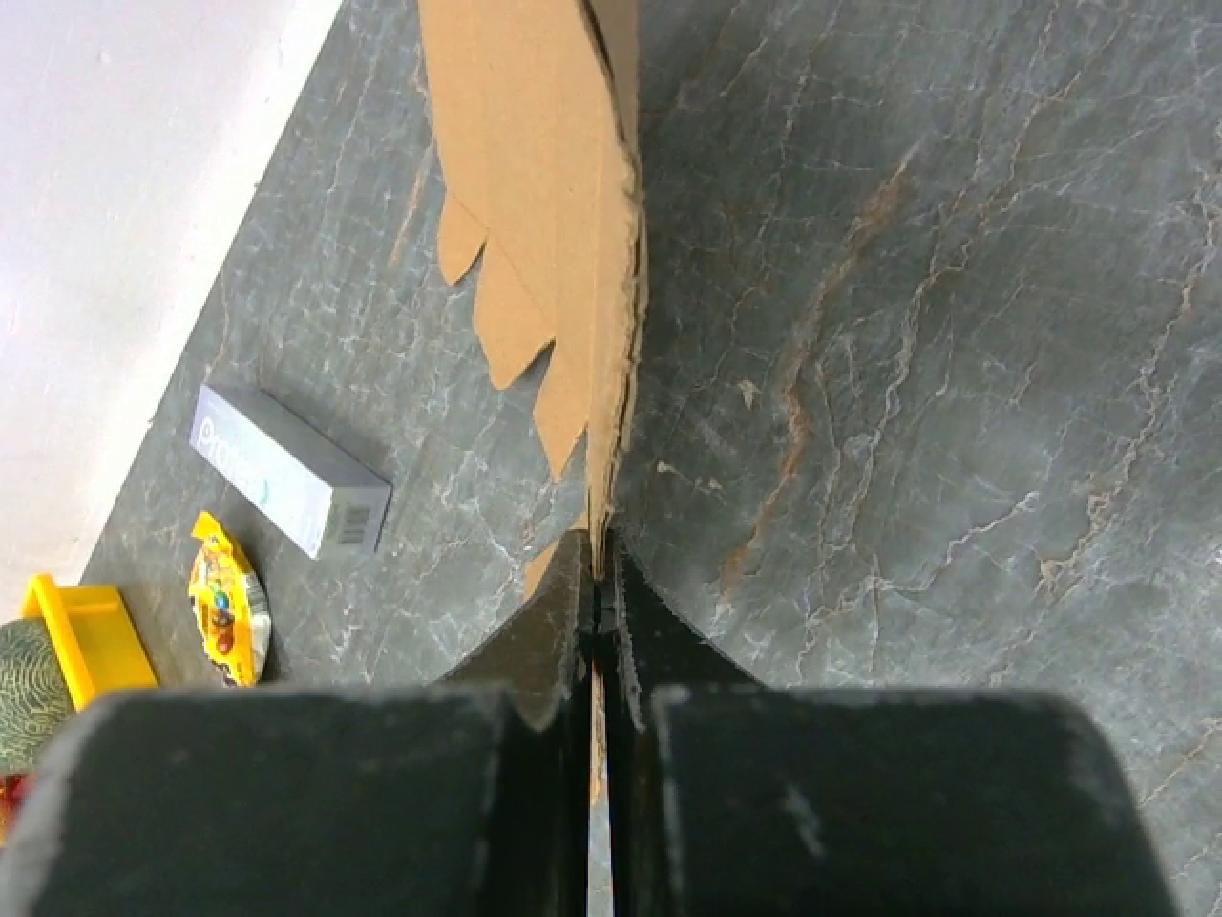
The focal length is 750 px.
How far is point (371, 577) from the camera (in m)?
0.429
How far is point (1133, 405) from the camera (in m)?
0.211
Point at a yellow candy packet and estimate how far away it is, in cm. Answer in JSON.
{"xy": [226, 593], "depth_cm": 49.0}
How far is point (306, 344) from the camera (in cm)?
47.6
